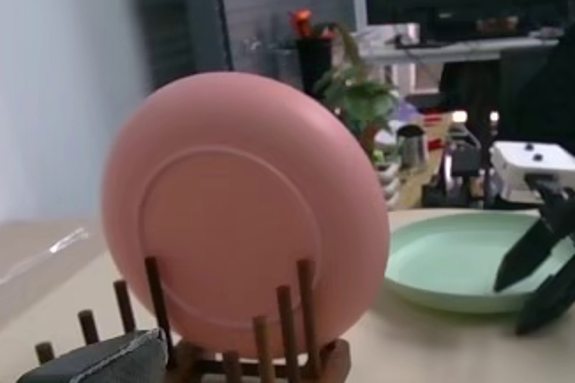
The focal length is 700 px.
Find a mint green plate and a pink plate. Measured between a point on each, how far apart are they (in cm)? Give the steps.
Mint green plate: at (445, 258), depth ≈ 62.6 cm
Pink plate: at (233, 182), depth ≈ 39.3 cm
Offset in the image plane ≈ 15.6 cm
Depth offset = 62.6 - 39.3 = 23.3 cm
Distance = √(offset in the image plane² + depth offset²) = √(15.6² + 23.3²) = 28.0 cm
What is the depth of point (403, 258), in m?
0.624
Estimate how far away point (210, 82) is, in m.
0.378
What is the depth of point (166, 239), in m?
0.418
